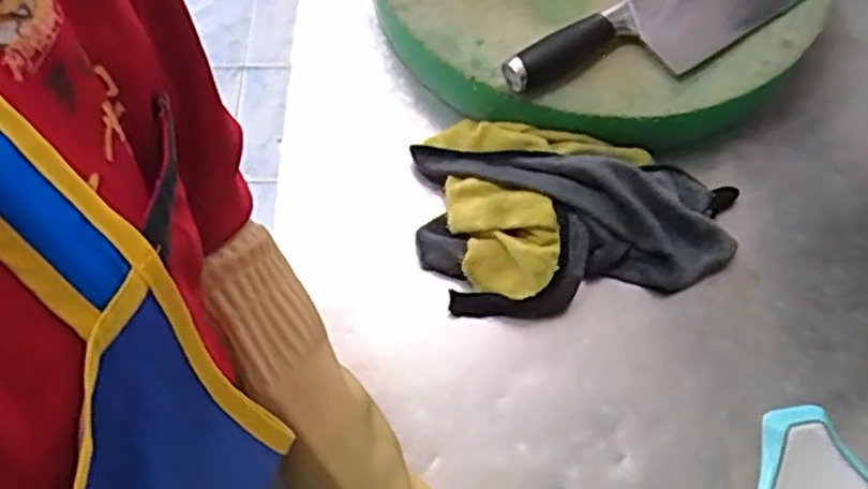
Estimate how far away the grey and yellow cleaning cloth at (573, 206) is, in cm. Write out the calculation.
Endpoints: (416, 232), (736, 242)
Actual size ≈ 25.5 cm
Size in pixels = √((736 − 416)² + (242 − 232)²) = 320 px
Focal length ≈ 770 px
Distance = focal length × actual size / size in pixels = 770 × 25.5 / 320 = 61.4 cm
